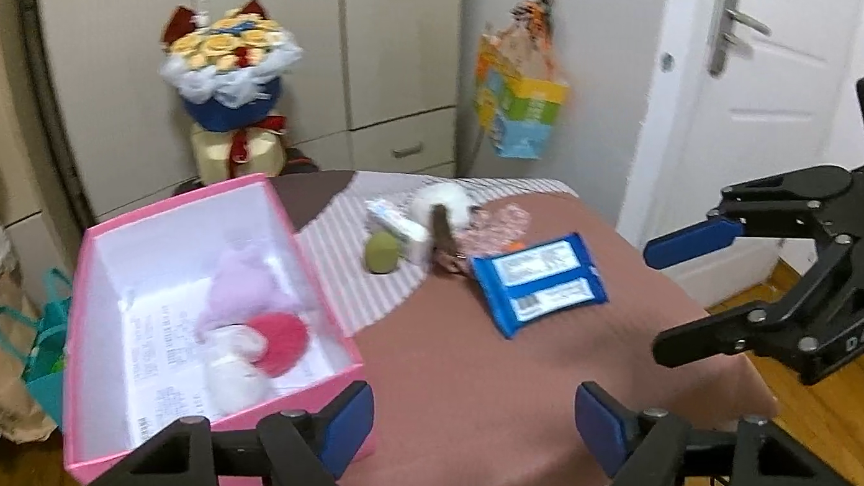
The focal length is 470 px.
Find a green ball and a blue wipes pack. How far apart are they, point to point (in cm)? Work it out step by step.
Green ball: pixel (382, 252), depth ≈ 48.2 cm
Blue wipes pack: pixel (539, 281), depth ≈ 46.2 cm
Offset across the image ≈ 16.5 cm
Depth offset = 48.2 - 46.2 = 2.0 cm
Straight-line distance = √(offset across the image² + depth offset²) = √(16.5² + 2.0²) = 16.6 cm
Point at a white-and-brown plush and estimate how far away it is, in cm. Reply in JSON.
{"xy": [445, 205], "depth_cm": 48.8}
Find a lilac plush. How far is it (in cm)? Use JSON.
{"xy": [240, 286], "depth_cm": 41.7}
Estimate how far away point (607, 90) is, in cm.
83.5
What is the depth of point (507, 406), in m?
0.382
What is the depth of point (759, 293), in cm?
153.1
